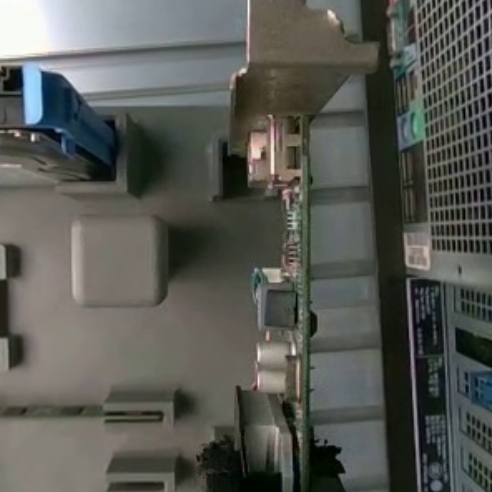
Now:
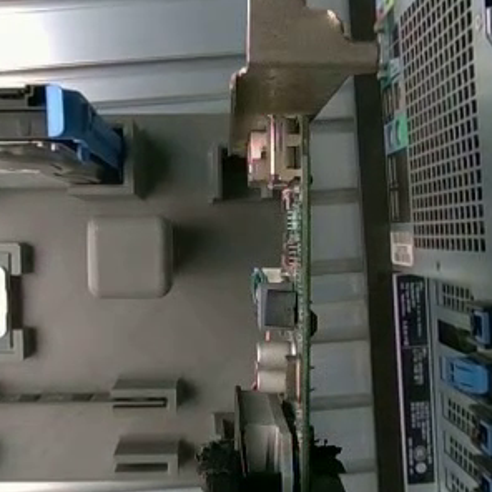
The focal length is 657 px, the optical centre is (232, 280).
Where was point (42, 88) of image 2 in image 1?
[19, 70]
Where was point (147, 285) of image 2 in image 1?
[140, 290]
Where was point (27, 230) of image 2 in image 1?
[13, 230]
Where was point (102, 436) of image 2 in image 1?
[93, 452]
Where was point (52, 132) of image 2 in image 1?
[29, 119]
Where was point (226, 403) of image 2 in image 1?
[227, 416]
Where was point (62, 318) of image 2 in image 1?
[51, 325]
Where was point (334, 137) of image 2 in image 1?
[341, 131]
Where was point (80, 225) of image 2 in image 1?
[68, 225]
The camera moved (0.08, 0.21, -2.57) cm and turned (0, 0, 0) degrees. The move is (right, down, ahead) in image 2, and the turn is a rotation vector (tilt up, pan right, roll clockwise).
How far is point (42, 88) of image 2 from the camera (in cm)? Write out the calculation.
Match in image 1: (19, 70)
Lens distortion: small
Corrected for the turn = (19, 70) rotated by (0, 0, 0) degrees = (19, 70)
Disparity in x = 19 - 42 = -23 px
Pixels from centre = 19 - 232 = -213 px
Depth = (focal length · move right - pixels from centre · move ahead) / disparity = (657 · 0.08 - (-213) · (-2.57)) / (-23) = (52.56 - 547.41) / (-23) = -494.85 / (-23) = 21.5 cm
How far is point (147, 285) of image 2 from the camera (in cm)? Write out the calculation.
Match in image 1: (140, 290)
Lens distortion: small
Corrected for the turn = (140, 290) rotated by (0, 0, 0) degrees = (140, 290)
Disparity in x = 140 - 147 = -7 px, too small to triangulate
Depth ≈ 23.0 cm
